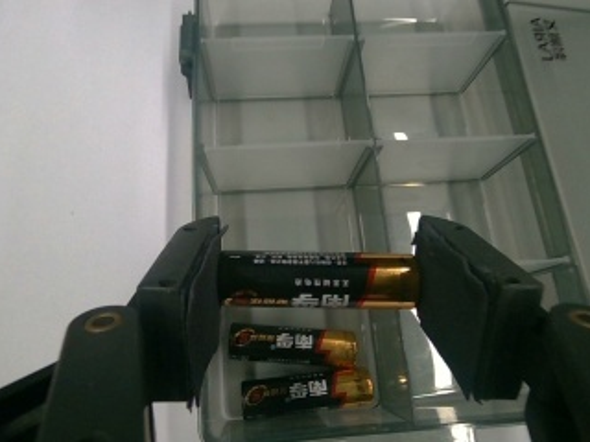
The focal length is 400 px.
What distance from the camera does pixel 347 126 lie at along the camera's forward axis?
0.621 ft

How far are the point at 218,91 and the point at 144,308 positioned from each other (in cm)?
14.6

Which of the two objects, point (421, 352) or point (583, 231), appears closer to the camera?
point (421, 352)

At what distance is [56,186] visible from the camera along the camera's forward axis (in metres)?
0.178

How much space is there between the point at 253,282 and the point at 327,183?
0.342ft

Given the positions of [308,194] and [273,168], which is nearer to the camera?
[273,168]

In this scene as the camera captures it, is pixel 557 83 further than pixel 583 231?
Yes

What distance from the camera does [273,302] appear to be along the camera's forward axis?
0.085 m

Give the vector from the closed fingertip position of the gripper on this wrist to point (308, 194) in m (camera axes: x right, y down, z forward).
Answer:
(0.001, -0.019, 0.072)

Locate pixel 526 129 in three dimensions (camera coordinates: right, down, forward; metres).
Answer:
(0.091, -0.036, 0.160)

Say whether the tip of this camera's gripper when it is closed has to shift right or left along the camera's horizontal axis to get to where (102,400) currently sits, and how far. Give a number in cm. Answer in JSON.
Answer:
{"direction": "left", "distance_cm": 2.9}

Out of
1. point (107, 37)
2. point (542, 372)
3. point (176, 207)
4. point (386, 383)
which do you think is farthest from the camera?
point (107, 37)

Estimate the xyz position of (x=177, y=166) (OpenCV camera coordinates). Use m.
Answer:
(-0.055, -0.025, 0.186)

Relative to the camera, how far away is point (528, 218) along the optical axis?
7.38 inches

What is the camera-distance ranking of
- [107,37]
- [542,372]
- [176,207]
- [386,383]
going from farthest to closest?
1. [107,37]
2. [176,207]
3. [386,383]
4. [542,372]

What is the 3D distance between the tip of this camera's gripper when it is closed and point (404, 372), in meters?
0.054

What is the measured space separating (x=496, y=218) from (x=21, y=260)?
0.696ft

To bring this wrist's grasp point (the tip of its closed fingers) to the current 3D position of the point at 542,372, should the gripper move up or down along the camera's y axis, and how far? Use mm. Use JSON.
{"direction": "down", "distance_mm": 17}

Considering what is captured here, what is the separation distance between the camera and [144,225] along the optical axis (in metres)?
0.176

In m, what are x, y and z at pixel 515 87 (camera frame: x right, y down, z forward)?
(0.090, -0.055, 0.166)

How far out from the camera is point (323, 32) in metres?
0.212

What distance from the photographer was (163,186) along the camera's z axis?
0.182 metres

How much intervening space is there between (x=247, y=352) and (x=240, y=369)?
0.014m

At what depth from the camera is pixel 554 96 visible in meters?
0.211

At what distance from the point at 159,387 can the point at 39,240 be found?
0.138m

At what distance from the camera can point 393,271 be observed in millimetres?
86

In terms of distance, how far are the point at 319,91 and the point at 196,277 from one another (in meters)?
0.146
